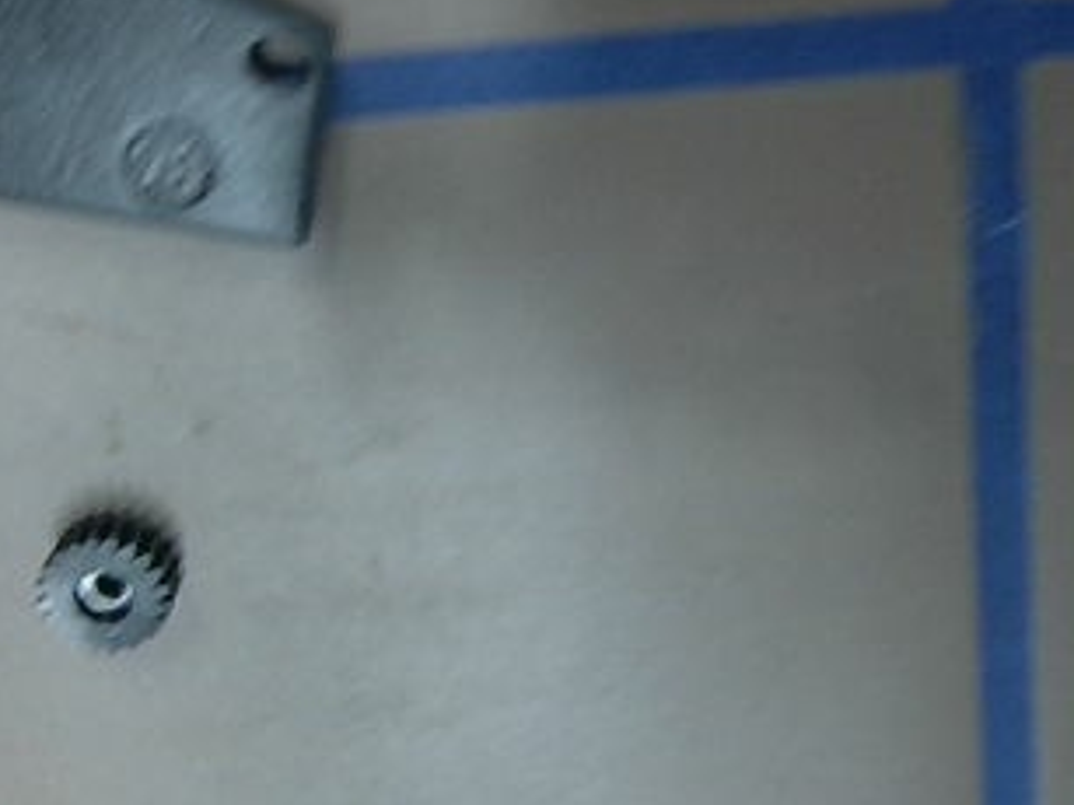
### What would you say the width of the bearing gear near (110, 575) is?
The bearing gear near (110, 575) has a width of 0.021 m.

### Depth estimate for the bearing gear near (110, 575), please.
The camera depth at the bearing gear near (110, 575) is 0.270 m.

